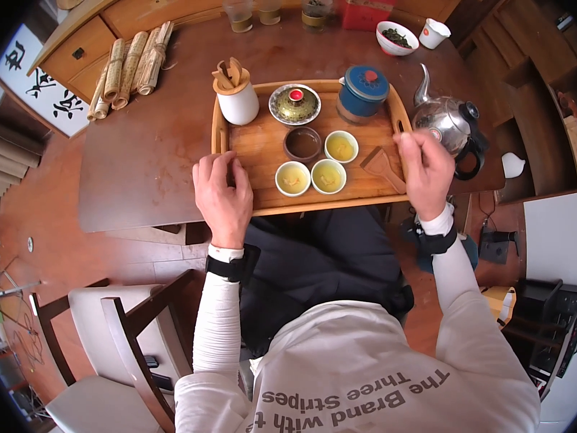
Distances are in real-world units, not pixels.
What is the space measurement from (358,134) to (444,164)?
0.210m

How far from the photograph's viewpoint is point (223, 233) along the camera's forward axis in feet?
1.018

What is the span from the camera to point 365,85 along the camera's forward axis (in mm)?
283

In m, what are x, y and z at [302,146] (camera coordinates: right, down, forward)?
(0.024, -0.125, 0.379)

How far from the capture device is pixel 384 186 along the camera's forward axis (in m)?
0.379

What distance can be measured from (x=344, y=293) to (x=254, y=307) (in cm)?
18.9

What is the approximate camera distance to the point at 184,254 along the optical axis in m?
1.024

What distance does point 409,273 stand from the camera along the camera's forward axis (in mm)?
935

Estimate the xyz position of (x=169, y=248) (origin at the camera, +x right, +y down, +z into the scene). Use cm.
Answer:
(-61.3, 16.0, 101.8)

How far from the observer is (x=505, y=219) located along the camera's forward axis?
112.8 cm

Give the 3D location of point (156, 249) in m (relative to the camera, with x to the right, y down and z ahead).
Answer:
(-0.683, 0.169, 0.996)

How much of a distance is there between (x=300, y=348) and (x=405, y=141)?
0.338 meters

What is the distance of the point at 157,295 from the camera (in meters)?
0.634

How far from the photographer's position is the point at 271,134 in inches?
15.33

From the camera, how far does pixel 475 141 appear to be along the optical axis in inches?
10.22
